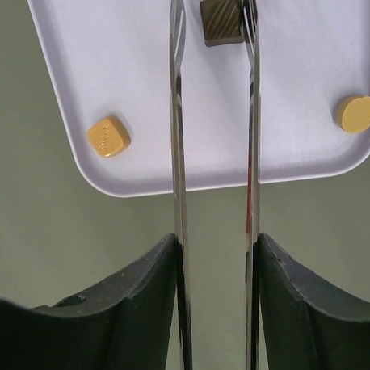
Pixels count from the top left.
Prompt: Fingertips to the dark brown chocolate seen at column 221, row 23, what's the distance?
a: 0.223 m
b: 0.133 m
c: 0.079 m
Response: b

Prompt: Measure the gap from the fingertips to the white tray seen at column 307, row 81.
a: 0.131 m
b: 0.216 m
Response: a

